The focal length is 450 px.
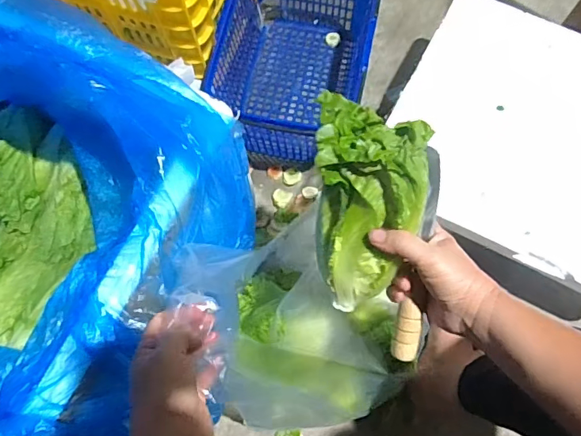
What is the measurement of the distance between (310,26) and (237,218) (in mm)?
541

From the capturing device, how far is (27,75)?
1.918ft

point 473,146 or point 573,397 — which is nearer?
point 573,397

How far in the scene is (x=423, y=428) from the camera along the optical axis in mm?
668

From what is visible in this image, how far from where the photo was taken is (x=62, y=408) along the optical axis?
414 mm

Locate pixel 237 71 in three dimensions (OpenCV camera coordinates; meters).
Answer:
(-0.096, -0.272, 0.858)

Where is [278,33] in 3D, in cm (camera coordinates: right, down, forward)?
(-2.1, -36.3, 90.9)

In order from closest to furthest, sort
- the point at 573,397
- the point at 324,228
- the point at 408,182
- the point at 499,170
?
the point at 573,397, the point at 408,182, the point at 324,228, the point at 499,170

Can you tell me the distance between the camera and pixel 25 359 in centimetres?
45.9

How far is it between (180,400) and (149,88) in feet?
0.992

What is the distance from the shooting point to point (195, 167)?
0.459m

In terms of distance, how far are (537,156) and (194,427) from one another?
25.26 inches

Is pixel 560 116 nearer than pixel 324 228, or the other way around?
pixel 324 228

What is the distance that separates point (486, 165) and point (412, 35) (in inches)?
14.10

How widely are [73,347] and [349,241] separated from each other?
10.75 inches

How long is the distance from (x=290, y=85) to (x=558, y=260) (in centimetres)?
54.8

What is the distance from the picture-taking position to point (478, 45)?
29.03 inches

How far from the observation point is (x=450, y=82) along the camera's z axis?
0.724m

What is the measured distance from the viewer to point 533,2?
0.935m

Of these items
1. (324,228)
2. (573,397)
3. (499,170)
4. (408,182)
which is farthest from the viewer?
(499,170)

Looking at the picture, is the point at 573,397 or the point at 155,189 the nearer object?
the point at 573,397

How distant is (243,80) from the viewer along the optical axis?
0.870 m

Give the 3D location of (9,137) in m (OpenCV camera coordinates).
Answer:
(-0.432, -0.124, 0.724)
